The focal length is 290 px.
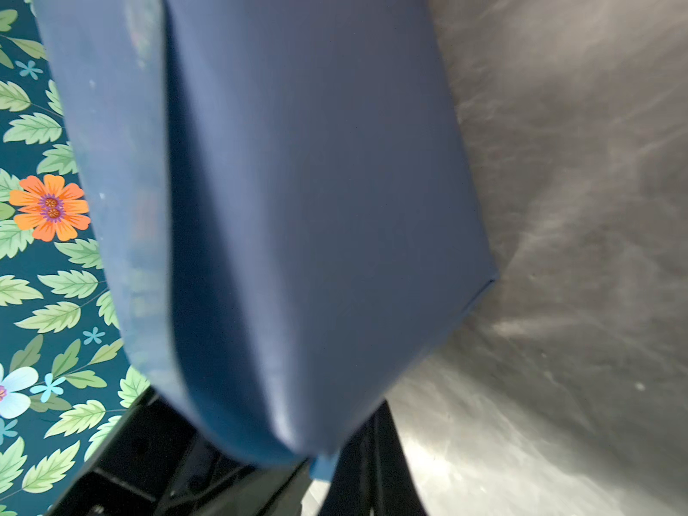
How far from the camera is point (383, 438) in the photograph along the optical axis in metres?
0.07

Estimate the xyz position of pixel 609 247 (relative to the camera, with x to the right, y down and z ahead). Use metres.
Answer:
(0.070, -0.002, 0.070)

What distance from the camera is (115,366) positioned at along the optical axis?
1.909 ft

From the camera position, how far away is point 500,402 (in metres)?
0.10

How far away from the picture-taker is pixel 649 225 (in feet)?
0.21

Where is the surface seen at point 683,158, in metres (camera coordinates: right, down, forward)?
(0.077, -0.021, 0.057)

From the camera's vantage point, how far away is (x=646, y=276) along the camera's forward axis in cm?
6.5

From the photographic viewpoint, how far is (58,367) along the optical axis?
53.6 cm

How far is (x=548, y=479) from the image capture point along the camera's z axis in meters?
0.09

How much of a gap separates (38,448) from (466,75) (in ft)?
2.48

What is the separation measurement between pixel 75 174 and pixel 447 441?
2.329 ft

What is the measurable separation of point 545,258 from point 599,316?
0.065 feet

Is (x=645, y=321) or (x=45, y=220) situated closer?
(x=645, y=321)

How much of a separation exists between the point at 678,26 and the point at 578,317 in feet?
0.22

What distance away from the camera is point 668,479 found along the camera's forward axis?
7.0cm

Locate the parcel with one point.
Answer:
(304, 201)

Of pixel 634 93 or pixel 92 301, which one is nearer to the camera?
pixel 634 93

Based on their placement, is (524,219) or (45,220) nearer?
(524,219)
